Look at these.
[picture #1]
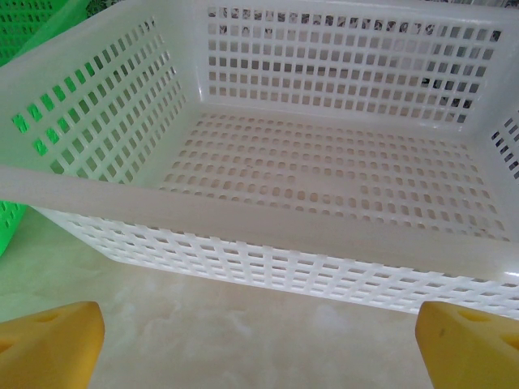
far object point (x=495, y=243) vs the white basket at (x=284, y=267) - The white basket at (x=284, y=267)
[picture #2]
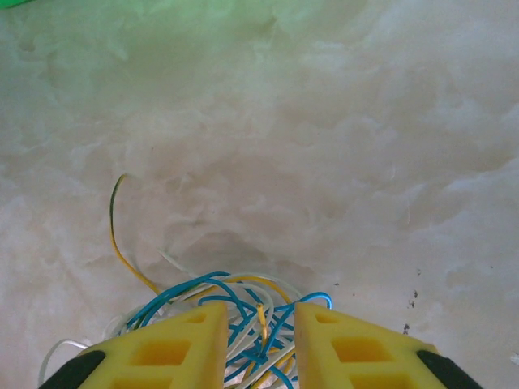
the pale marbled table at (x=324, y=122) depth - 14.6 cm
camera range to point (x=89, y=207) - 17.9 cm
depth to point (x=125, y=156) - 17.4 cm
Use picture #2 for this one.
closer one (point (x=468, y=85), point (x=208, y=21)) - Point (x=468, y=85)
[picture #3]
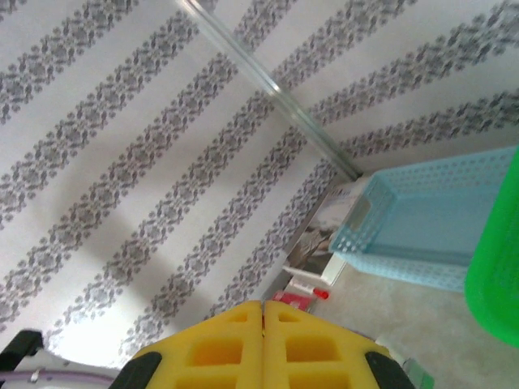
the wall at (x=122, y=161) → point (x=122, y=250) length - 20.3 cm
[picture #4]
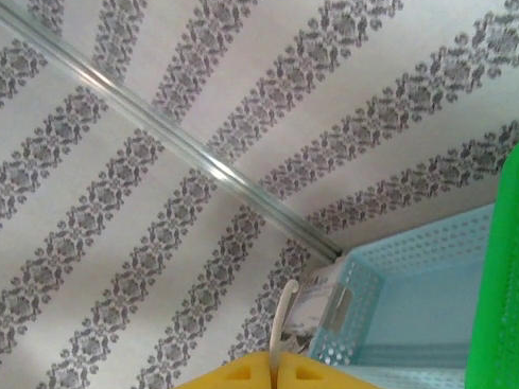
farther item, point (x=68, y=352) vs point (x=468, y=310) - Point (x=68, y=352)
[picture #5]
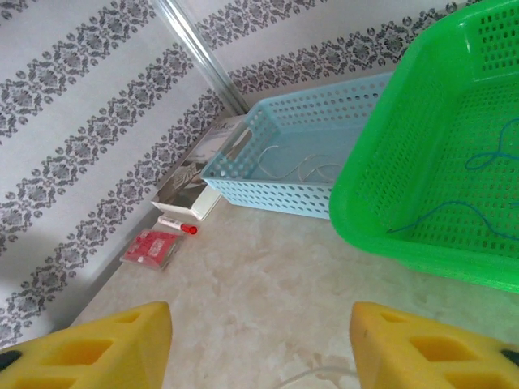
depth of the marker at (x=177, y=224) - 61.9 cm
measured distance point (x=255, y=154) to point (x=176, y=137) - 27.0 cm
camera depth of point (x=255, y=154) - 61.5 cm
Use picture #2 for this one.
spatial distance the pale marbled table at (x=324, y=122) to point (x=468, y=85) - 6.0 cm
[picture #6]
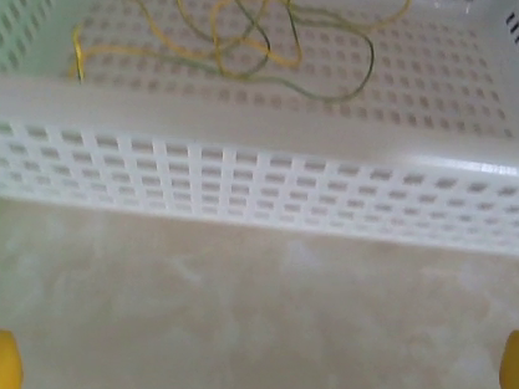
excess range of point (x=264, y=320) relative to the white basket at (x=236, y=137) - 8.4 cm
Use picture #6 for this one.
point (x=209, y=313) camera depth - 19.9 cm
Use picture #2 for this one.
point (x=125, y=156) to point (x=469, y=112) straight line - 16.6 cm
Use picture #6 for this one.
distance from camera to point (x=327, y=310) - 20.6 cm
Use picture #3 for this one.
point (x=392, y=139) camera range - 75.3 cm
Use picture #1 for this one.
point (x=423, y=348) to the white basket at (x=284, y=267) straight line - 6.1 cm
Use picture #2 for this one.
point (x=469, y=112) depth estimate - 13.0 cm
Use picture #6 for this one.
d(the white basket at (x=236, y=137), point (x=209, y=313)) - 10.4 cm
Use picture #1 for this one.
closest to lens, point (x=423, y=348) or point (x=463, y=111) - Point (x=423, y=348)
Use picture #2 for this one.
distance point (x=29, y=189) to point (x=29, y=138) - 3.2 cm
